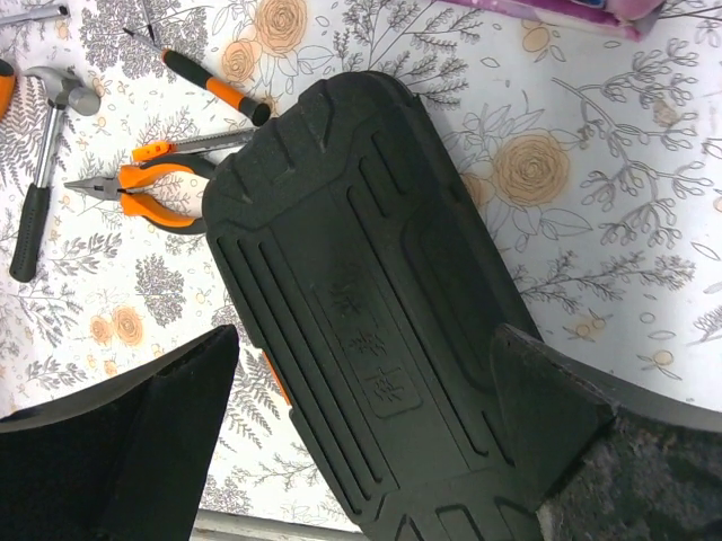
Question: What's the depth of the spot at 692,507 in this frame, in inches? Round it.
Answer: Close to 2 in.

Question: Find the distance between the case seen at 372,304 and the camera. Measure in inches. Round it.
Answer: It's 8 in away.

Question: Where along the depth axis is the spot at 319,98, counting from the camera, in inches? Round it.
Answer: Maybe 8 in.

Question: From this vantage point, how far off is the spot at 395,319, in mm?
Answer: Somewhere near 212 mm.

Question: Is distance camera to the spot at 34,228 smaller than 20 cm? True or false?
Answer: False

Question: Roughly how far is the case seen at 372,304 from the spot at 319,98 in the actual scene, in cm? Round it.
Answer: Looks like 10 cm.

